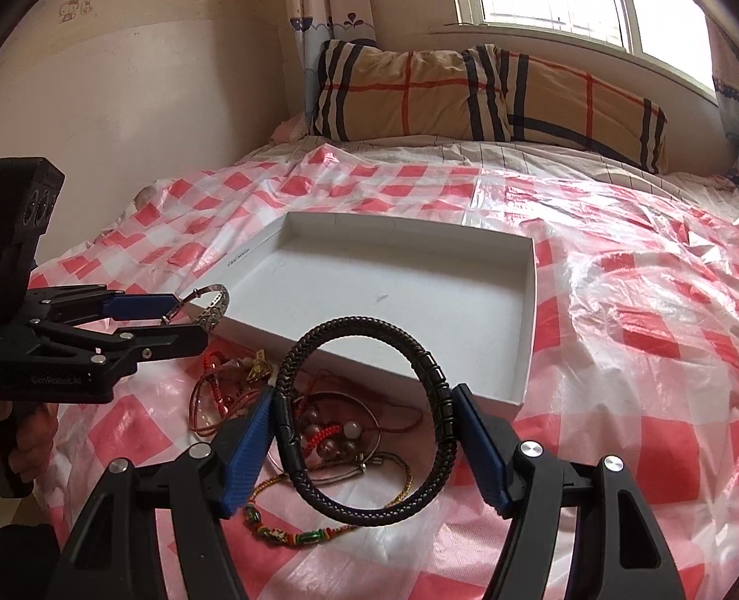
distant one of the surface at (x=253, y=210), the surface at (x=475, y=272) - The surface at (x=253, y=210).
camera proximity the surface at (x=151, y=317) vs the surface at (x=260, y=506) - The surface at (x=260, y=506).
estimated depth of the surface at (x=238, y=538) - 10 cm.
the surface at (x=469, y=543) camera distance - 10 cm.
